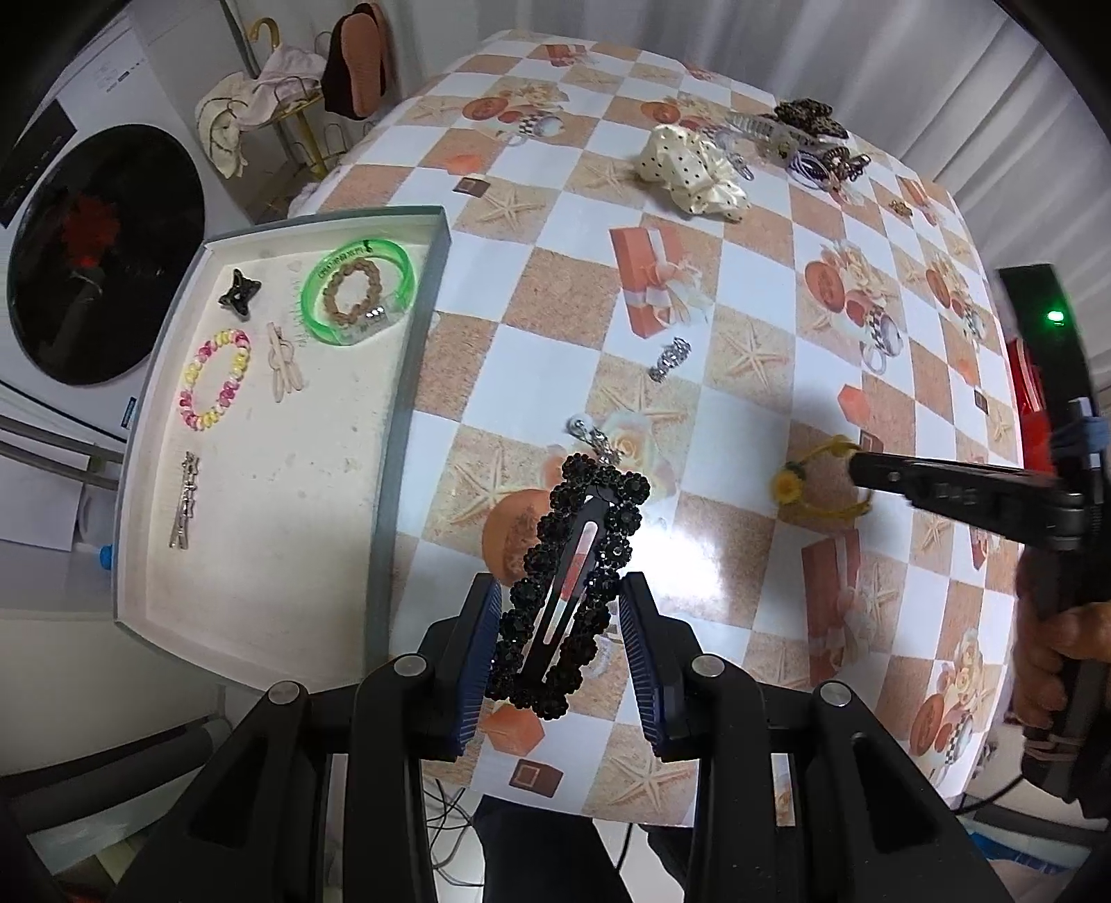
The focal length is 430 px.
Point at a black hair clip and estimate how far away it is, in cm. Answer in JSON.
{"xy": [596, 499], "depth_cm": 12.9}
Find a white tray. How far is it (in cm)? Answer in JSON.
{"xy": [271, 584], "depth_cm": 20.2}
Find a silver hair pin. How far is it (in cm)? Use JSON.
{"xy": [673, 355], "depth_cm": 24.9}
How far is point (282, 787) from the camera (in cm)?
4.3
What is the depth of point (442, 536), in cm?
22.0
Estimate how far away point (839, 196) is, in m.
0.31
